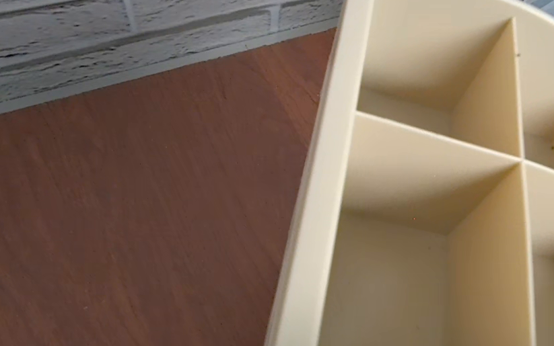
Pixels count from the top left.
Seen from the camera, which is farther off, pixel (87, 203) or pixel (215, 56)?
Pixel (215, 56).
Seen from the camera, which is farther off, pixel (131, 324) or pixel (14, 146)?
Pixel (14, 146).
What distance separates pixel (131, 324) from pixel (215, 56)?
0.252 meters.
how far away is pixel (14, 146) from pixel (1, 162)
0.015 meters.
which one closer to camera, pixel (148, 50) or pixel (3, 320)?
Pixel (3, 320).
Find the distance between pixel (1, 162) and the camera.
0.421 meters.
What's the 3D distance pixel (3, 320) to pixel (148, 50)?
0.230 meters.
